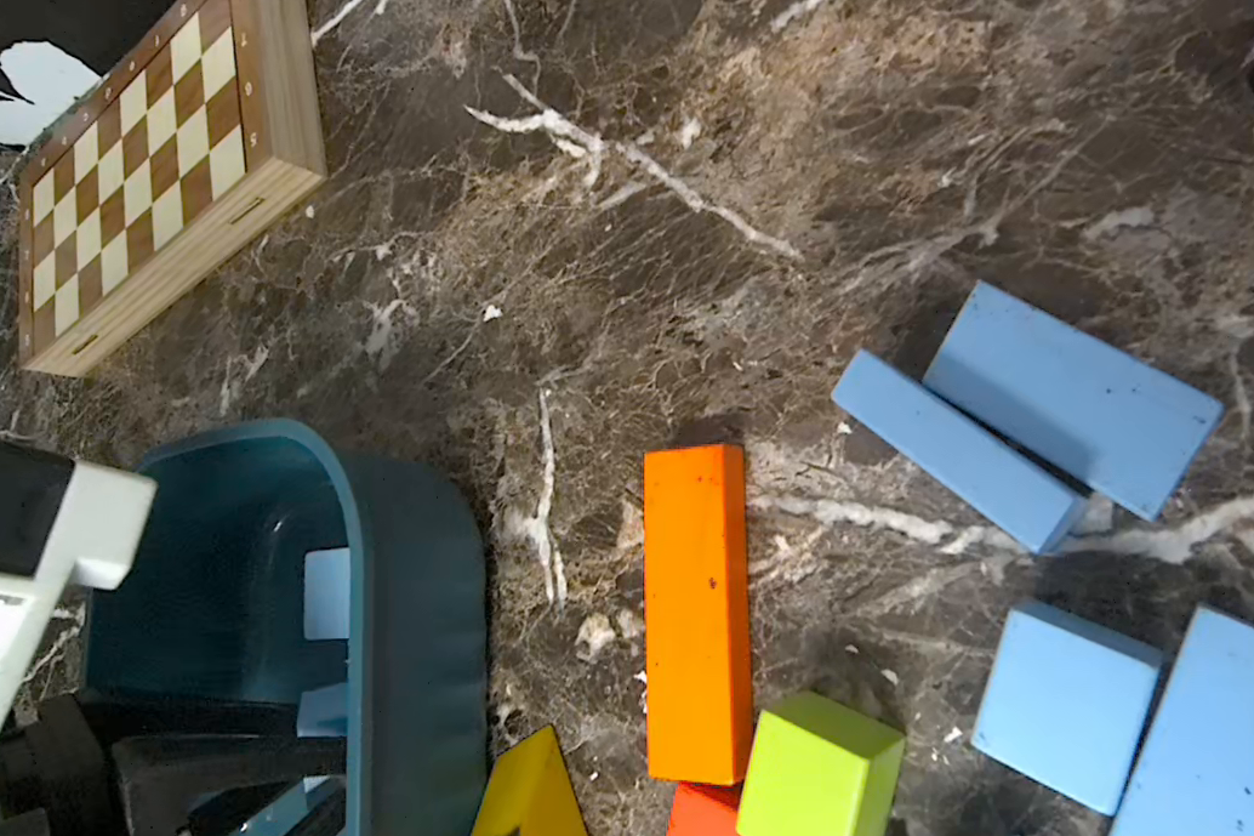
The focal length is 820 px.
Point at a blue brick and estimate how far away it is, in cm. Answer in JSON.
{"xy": [1032, 505], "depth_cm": 18.3}
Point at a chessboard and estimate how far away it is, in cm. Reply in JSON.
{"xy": [183, 155], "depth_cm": 39.5}
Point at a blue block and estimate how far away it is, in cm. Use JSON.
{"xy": [1250, 712], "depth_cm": 16.8}
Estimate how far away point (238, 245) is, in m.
0.41
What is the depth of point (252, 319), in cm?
40.0
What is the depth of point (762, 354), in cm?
25.3
